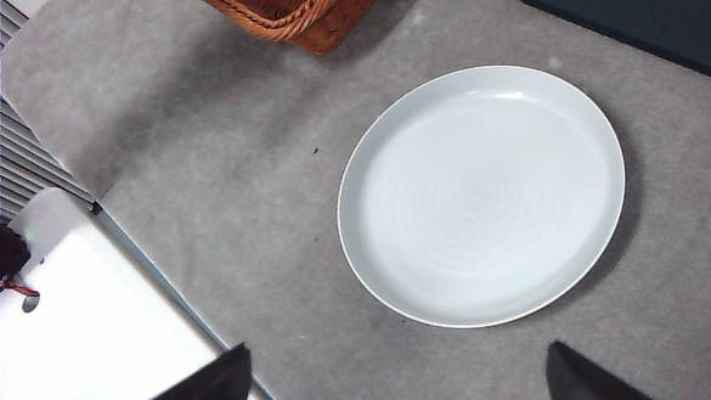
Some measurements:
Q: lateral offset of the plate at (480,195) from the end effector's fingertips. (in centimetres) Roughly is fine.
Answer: 5cm right
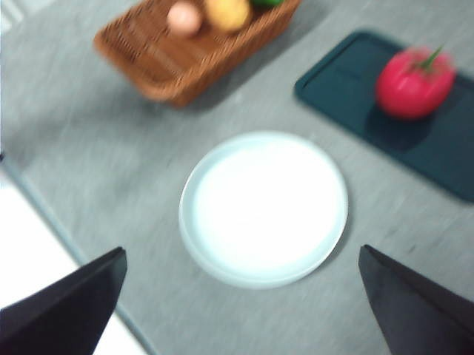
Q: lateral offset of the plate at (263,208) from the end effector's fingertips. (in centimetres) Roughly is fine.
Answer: 2cm right
